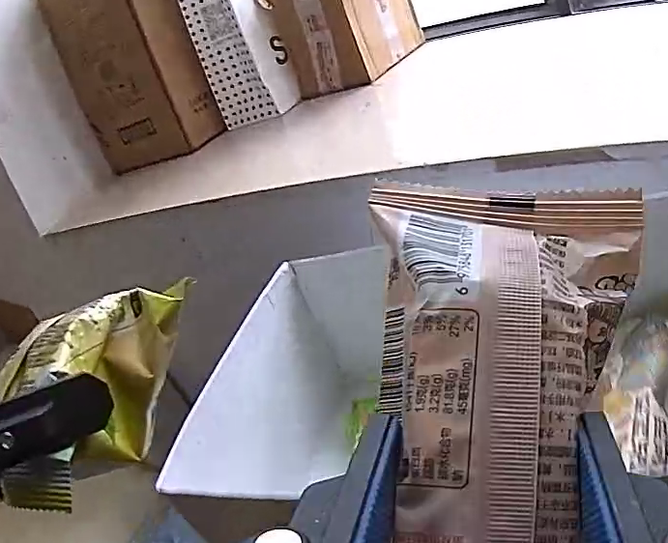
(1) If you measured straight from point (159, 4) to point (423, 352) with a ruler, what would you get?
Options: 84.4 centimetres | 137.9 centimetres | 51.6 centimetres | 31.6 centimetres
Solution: 84.4 centimetres
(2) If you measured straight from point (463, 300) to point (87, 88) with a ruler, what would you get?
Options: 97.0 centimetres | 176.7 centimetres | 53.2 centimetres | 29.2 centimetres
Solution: 97.0 centimetres
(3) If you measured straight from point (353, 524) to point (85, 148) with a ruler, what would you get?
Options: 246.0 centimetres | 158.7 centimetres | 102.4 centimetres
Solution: 102.4 centimetres
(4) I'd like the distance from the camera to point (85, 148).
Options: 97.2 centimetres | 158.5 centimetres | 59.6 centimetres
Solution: 97.2 centimetres
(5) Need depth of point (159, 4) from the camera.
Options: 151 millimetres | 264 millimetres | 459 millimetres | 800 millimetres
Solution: 800 millimetres
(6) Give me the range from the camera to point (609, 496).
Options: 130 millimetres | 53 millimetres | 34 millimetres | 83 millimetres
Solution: 83 millimetres
